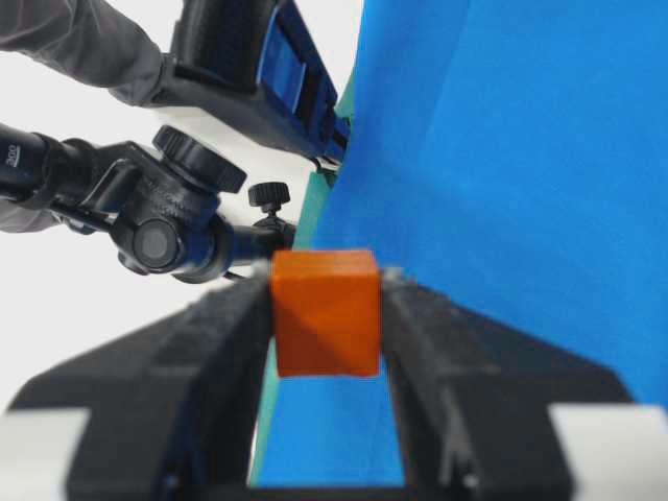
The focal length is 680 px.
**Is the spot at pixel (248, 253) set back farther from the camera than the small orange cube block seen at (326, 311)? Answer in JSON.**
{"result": true}

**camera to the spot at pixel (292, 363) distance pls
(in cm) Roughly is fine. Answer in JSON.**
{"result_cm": 15}

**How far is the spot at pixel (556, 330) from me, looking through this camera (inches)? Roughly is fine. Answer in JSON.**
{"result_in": 16}

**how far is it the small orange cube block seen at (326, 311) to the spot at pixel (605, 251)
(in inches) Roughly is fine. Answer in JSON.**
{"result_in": 12}

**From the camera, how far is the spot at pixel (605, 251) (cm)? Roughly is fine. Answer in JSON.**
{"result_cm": 39}

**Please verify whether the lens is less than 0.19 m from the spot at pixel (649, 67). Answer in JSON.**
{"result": false}

